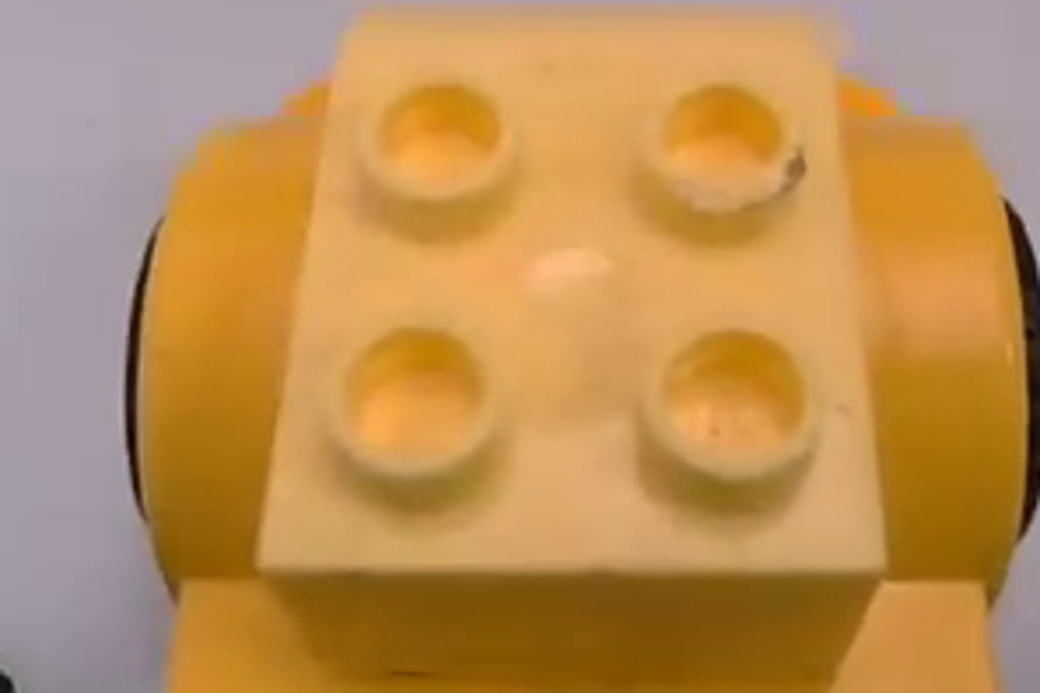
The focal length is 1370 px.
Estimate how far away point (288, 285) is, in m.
0.09
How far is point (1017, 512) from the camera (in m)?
0.09
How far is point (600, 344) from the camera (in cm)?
7.4
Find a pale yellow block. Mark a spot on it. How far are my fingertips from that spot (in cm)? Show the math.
Where the fingertips would meet: pixel (653, 680), depth: about 9.5 cm
Pale yellow block: pixel (534, 225), depth: about 7.8 cm
Ahead = object depth - fingertip depth = 7.8 - 9.5 = -1.7 cm
Right of the fingertips: about -0.7 cm
Down from the fingertips: about -3.2 cm
Straight-line distance = sqrt(ahead^2 + right^2 + down^2) = sqrt((-1.7)^2 + (-0.7)^2 + (-3.2)^2) = 3.7 cm
